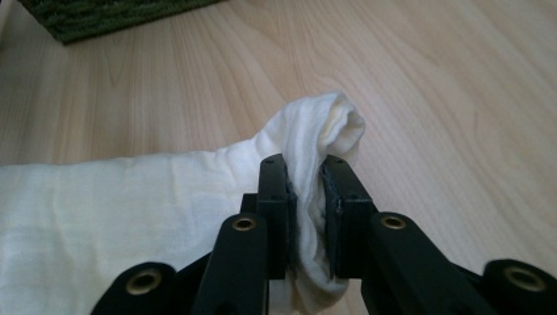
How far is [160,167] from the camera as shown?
0.337 ft

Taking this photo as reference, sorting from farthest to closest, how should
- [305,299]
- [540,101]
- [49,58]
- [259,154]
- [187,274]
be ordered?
1. [49,58]
2. [540,101]
3. [259,154]
4. [305,299]
5. [187,274]

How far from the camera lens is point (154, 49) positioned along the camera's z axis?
234 millimetres

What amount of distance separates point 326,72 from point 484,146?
0.352ft

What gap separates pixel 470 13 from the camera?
0.215 m

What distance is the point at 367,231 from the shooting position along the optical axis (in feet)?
0.226

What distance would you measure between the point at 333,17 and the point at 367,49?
44mm

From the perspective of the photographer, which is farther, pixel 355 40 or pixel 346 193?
pixel 355 40

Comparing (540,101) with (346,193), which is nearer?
(346,193)

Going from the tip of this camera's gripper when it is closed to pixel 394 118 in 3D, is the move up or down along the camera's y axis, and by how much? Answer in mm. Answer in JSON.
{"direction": "up", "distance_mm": 31}

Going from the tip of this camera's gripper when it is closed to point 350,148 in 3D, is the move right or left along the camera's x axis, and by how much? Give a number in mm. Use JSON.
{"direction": "right", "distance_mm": 18}

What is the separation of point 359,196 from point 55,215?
0.316 ft

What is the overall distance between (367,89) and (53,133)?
0.731 feet

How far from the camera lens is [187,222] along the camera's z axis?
0.302ft

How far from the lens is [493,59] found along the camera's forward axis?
7.58 inches

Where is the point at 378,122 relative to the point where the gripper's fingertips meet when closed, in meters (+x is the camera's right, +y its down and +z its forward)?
(0.054, -0.028, 0.066)

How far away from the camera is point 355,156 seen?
11.4cm

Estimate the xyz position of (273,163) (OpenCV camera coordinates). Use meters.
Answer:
(-0.001, 0.002, 0.091)

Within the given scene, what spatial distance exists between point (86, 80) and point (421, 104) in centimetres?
25.0

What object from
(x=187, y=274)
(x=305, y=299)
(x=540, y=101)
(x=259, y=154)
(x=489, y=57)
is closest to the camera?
(x=187, y=274)

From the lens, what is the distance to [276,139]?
0.330 ft

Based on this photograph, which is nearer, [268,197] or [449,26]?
[268,197]

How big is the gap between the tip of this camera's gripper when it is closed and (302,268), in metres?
0.042

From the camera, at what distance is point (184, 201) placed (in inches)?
3.76

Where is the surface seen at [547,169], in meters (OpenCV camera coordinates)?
(0.145, 0.007, 0.153)

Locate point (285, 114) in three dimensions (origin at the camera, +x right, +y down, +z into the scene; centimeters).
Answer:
(0.3, -1.5, 10.1)

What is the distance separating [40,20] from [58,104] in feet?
0.258
